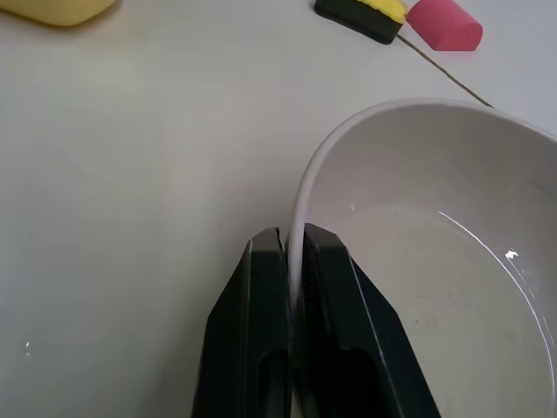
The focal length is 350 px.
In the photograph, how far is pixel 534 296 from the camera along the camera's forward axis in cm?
14.1

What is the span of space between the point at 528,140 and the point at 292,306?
0.357 feet

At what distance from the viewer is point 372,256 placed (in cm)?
13.1

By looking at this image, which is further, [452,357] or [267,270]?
[452,357]

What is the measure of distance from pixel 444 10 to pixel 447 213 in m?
0.230

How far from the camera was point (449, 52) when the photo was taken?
11.82 inches

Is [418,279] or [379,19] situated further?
[379,19]

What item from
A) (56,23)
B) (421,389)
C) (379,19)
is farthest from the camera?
(379,19)

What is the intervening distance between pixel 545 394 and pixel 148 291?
0.484ft

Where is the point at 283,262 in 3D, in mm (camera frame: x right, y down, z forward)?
(1, 11, 72)

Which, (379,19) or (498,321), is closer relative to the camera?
(498,321)

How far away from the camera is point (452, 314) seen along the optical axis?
0.129 m

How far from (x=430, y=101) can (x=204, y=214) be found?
0.094 m

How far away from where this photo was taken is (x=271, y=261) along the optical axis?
72mm

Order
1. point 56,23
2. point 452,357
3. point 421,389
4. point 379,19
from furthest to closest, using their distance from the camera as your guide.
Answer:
1. point 379,19
2. point 56,23
3. point 452,357
4. point 421,389

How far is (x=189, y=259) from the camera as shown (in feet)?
0.432

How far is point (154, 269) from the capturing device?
0.415ft

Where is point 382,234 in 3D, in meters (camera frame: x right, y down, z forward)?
(0.041, 0.010, 0.136)

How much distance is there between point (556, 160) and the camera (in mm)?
124

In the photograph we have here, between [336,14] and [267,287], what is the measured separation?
26.4 centimetres

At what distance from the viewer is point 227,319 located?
63 millimetres

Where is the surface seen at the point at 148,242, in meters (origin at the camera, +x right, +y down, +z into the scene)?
(-0.050, 0.013, 0.131)

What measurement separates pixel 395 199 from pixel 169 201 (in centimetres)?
9.3
